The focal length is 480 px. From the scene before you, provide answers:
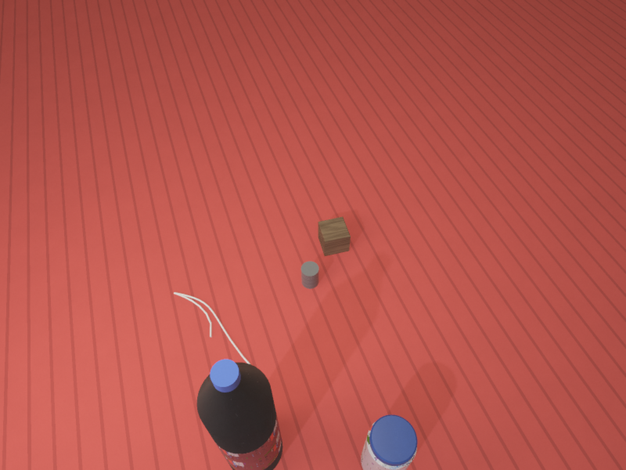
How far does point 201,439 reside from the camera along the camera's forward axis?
2.486 feet

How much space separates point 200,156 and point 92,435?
2.092ft

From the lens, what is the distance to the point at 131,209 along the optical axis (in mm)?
1044

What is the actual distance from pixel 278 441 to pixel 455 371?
33.1 cm

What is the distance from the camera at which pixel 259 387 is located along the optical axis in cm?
54.8

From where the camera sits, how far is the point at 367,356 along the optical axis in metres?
0.839

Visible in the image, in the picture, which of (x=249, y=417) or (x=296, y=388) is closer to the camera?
(x=249, y=417)

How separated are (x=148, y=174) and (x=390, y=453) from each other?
804 millimetres

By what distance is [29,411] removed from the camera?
2.573 ft

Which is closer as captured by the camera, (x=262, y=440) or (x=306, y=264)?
(x=262, y=440)

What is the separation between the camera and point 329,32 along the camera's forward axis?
1469 mm

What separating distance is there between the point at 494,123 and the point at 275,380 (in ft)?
2.755

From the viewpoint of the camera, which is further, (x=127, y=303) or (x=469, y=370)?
(x=127, y=303)

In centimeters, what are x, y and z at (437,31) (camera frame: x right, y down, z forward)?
(38.2, -62.1, 146.9)

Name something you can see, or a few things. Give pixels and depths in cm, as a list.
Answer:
- jar (389, 444): 62.8 cm
- cube (333, 236): 93.3 cm
- bottle (241, 415): 52.8 cm

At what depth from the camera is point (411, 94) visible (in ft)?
4.210

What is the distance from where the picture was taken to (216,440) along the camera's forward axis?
1.889 feet

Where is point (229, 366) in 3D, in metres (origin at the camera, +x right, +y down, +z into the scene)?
(-0.088, 0.139, 0.505)
